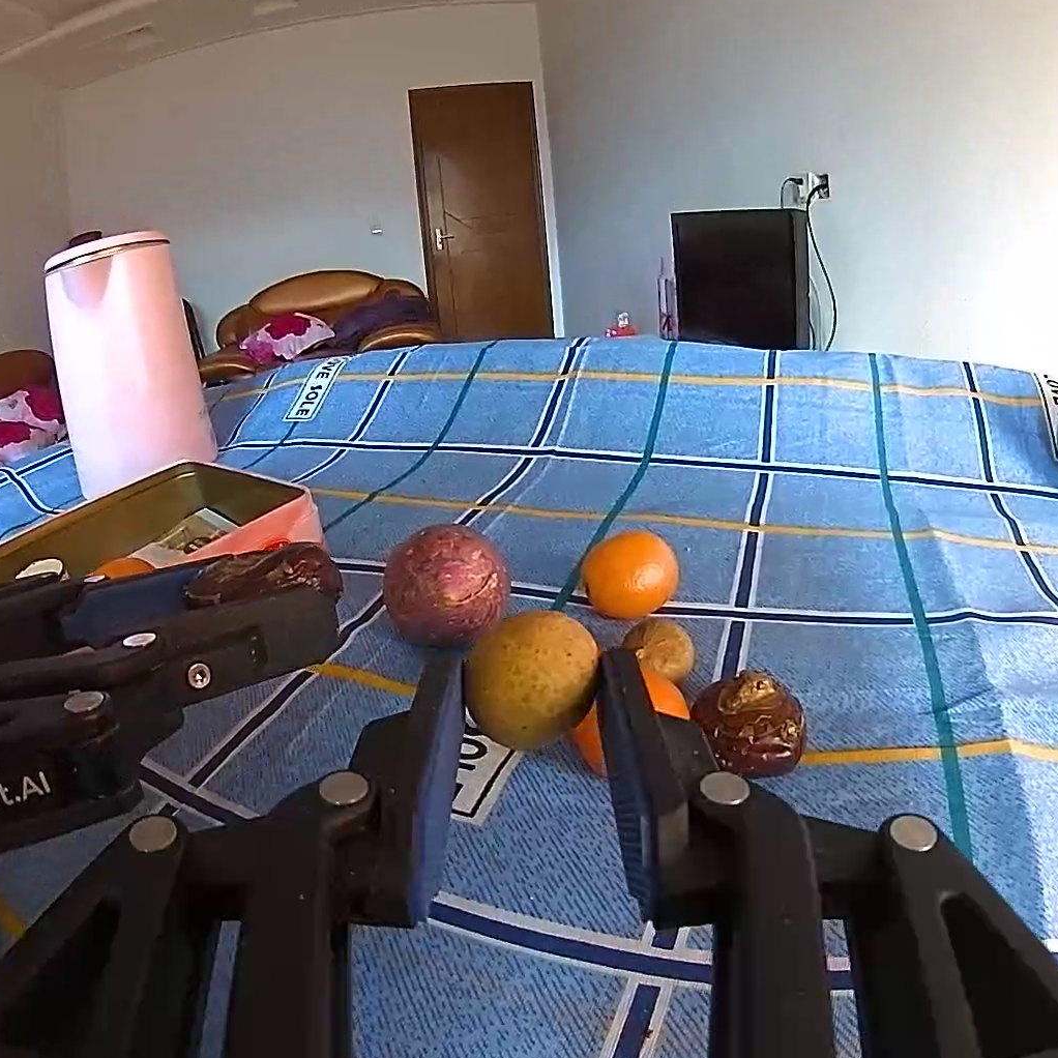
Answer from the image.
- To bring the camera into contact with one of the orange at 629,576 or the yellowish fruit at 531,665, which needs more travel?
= the orange
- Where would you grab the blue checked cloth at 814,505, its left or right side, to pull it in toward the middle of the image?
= left
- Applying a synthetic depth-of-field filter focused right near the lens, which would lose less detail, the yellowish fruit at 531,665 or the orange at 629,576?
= the yellowish fruit
